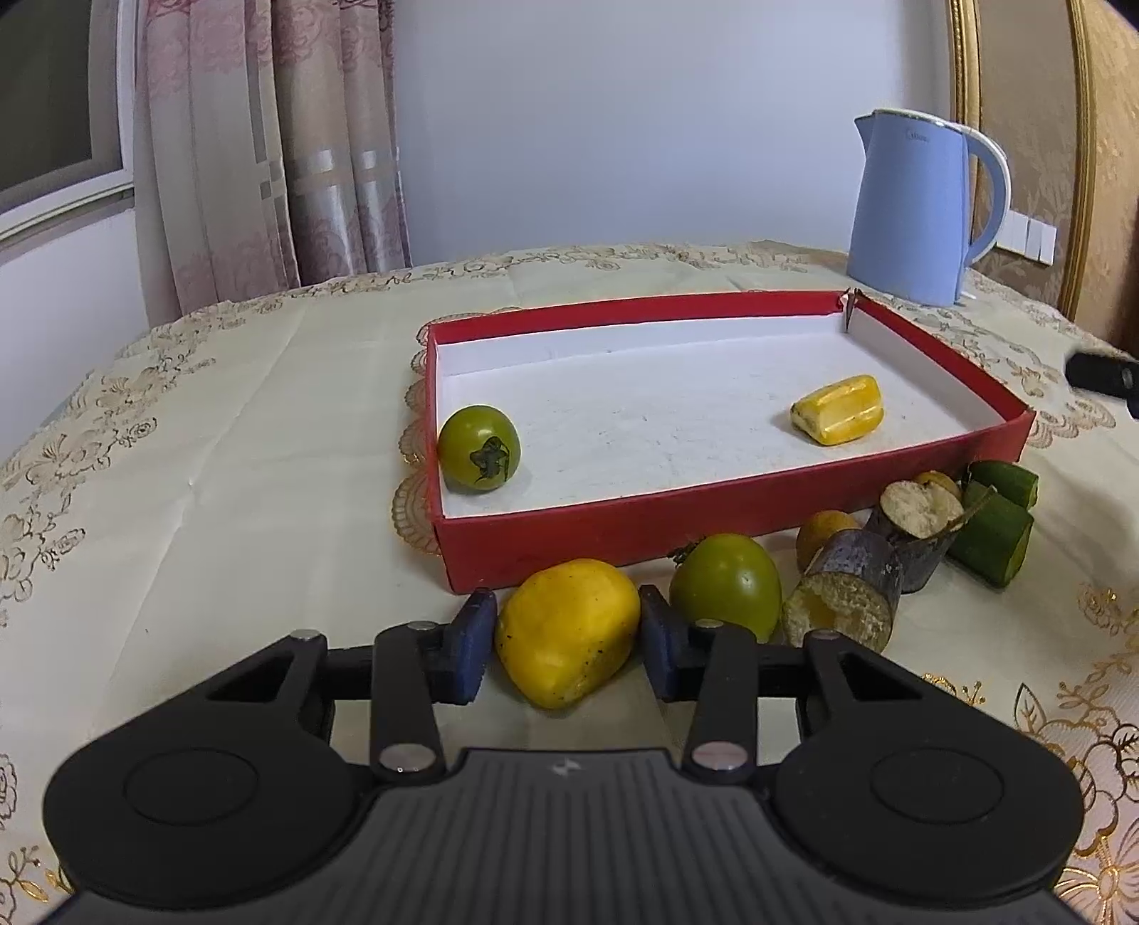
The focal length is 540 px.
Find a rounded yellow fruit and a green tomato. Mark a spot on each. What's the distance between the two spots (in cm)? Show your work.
Rounded yellow fruit: pixel (567, 627), depth ≈ 13.5 cm
Green tomato: pixel (480, 451), depth ≈ 20.6 cm
Difference in the image plane ≈ 5.9 cm
Depth difference = 20.6 − 13.5 = 7.1 cm
Total distance = √(difference in the image plane² + depth difference²) = √(5.9² + 7.1²) = 9.2 cm
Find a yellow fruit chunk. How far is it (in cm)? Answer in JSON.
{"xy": [840, 413], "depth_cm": 24.4}
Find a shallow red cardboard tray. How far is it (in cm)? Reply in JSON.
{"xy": [492, 551], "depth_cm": 17.1}
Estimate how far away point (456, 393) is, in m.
0.30
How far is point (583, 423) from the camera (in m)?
0.27
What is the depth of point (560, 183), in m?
1.10
